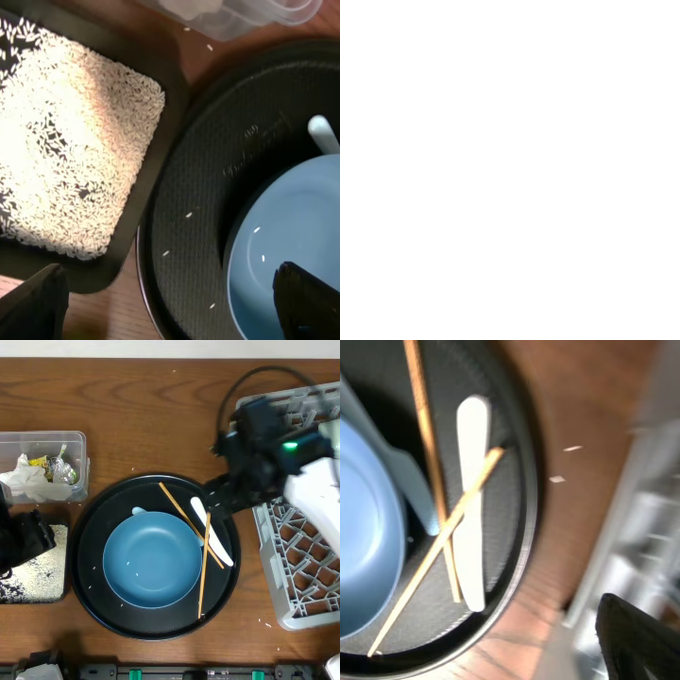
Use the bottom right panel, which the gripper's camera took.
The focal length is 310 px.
* **range to the surface at 364,382 (cm):** 22.4
* **the chopsticks @ 434,463 distance from the surface at 416,648 (cm):** 17.4
* **distance the pale blue spoon @ 369,434 to the surface at 357,558 (cm):** 11.3
* **distance between the surface at 364,382 and the surface at 416,531 (cm):** 12.6
* **camera proximity the pale blue spoon @ 369,434 vs the surface at 416,648:** pale blue spoon @ 369,434
* **the chopsticks @ 434,463 depth estimate (cm):** 23.3
* **the surface at 653,404 observed depth (cm):** 21.9
